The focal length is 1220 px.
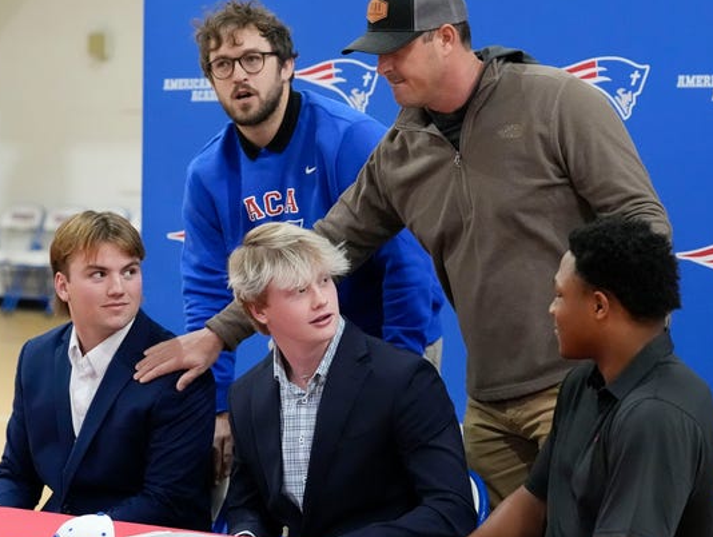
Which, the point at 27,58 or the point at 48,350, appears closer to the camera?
the point at 48,350

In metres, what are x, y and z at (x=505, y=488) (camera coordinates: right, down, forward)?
(0.39, 0.58, 3.18)

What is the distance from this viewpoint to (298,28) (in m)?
4.48

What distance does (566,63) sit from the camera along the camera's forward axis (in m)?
3.99

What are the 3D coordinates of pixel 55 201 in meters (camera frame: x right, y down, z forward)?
(-3.12, -0.70, 12.68)

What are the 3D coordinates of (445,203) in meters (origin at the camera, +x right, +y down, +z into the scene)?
(0.22, -0.16, 3.06)

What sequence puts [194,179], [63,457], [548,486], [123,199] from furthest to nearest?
1. [123,199]
2. [194,179]
3. [63,457]
4. [548,486]

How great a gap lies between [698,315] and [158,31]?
2.33m

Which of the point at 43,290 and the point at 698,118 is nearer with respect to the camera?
the point at 698,118

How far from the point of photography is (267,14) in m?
3.39

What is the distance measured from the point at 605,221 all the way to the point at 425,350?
1.16 meters

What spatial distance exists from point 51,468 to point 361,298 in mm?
961

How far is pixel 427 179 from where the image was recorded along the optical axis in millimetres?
3131

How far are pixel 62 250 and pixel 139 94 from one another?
9139mm

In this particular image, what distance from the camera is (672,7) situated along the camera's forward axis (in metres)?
3.79

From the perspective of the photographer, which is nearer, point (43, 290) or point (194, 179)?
point (194, 179)

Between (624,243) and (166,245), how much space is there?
109 inches

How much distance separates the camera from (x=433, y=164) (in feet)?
10.2

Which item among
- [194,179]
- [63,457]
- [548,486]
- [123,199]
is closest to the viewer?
[548,486]

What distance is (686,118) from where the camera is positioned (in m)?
3.78

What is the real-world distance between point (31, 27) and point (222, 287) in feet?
31.8

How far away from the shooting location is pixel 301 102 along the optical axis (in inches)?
138

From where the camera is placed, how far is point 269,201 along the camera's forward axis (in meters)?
3.53
